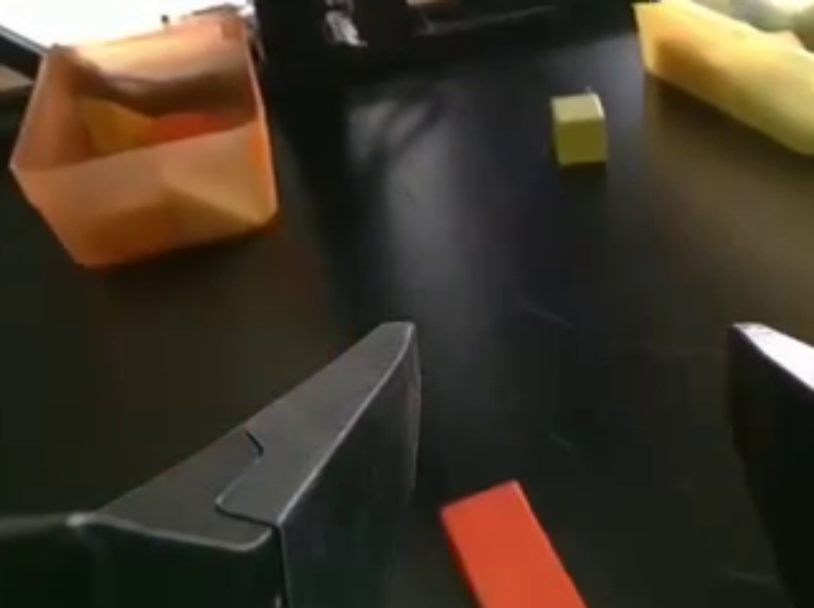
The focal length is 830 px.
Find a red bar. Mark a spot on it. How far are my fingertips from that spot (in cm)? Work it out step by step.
Where the fingertips would meet: pixel (586, 353), depth ≈ 10.9 cm
Red bar: pixel (505, 563), depth ≈ 27.1 cm
Ahead = object depth - fingertip depth = 27.1 - 10.9 = 16.2 cm
Right of the fingertips ≈ -1.1 cm
Down from the fingertips ≈ 9.7 cm
Distance = sqrt(ahead^2 + right^2 + down^2) = sqrt(16.2^2 + (-1.1)^2 + 9.7^2) = 18.9 cm
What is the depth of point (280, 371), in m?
0.374
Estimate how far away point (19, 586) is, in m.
0.036
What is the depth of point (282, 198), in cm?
49.4
